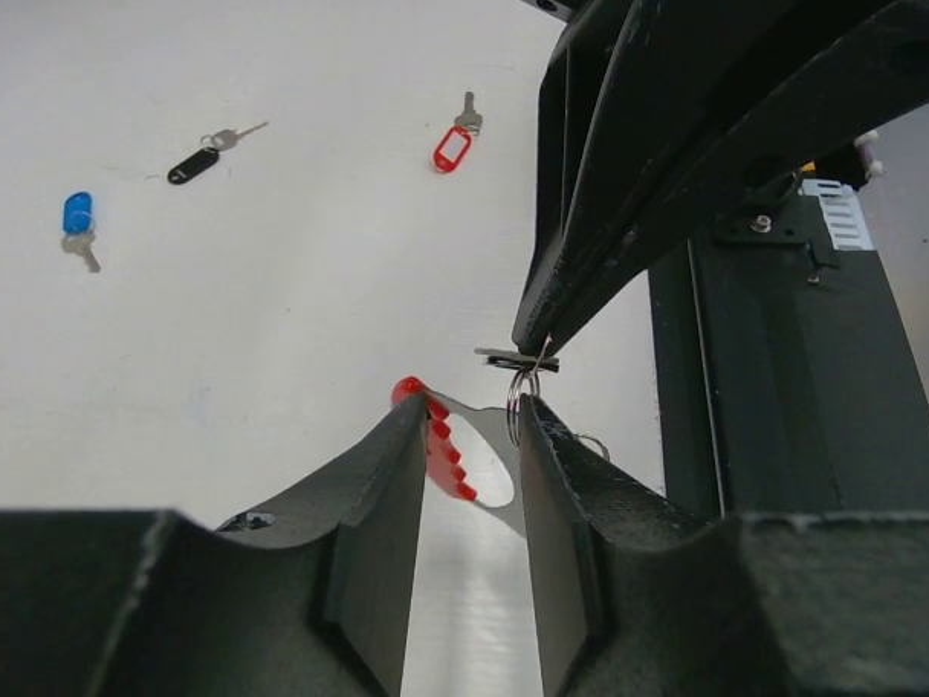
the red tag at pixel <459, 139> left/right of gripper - left
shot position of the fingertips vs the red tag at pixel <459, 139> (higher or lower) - lower
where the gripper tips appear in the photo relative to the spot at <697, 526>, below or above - above
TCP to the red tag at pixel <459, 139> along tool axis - 369 millimeters
